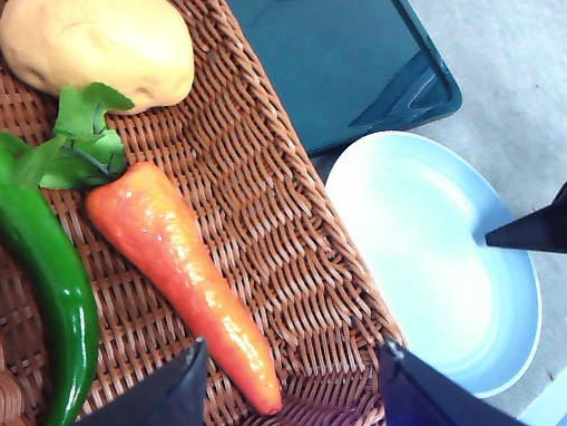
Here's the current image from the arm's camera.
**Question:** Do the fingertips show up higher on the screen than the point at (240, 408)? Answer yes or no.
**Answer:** Yes.

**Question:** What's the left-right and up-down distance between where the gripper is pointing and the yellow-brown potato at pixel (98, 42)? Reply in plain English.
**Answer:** Aligning the claw with the yellow-brown potato at pixel (98, 42) in the end effector's frame takes 9.1cm left and 8.1cm up.

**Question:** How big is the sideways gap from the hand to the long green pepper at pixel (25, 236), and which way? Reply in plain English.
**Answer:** Seen from the wrist camera, the long green pepper at pixel (25, 236) is offset from the fingertips by 11.5cm left.

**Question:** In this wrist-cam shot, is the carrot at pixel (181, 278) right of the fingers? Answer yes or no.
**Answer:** no

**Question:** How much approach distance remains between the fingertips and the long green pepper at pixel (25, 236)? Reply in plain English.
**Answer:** In the pointing direction, the distance still to close between the jaws and the long green pepper at pixel (25, 236) is 9.0cm.

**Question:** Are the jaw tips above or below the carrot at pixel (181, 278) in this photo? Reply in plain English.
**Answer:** In the photo, the jaw tips are below the carrot at pixel (181, 278).

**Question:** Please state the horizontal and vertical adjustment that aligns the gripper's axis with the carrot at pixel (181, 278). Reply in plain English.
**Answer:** To center the carrot at pixel (181, 278) on the tool axis, the gripper moves 5.5cm left and 2.5cm down.

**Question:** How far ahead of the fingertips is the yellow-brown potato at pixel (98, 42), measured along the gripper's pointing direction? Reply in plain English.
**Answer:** For the fingertips to be even with the yellow-brown potato at pixel (98, 42), the arm must advance 14.1cm.

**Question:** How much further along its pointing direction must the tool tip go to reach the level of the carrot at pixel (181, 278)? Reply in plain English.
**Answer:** To be level with the carrot at pixel (181, 278), the gripper must still advance 10.9cm.

